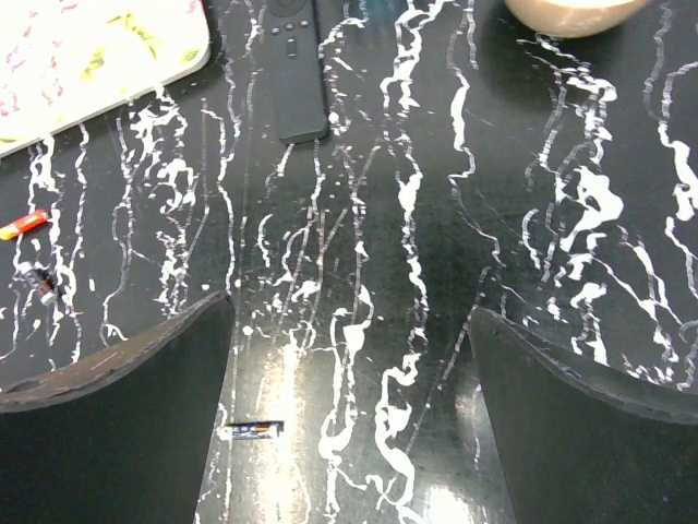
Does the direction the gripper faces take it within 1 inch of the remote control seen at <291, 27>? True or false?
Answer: false
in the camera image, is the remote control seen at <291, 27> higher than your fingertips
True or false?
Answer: true
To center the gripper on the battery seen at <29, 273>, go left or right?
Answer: left
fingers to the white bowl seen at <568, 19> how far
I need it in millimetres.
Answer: 238 millimetres
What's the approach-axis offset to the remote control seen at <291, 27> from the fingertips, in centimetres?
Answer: 27.8 centimetres
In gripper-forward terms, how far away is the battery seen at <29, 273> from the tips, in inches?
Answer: 5.5 inches
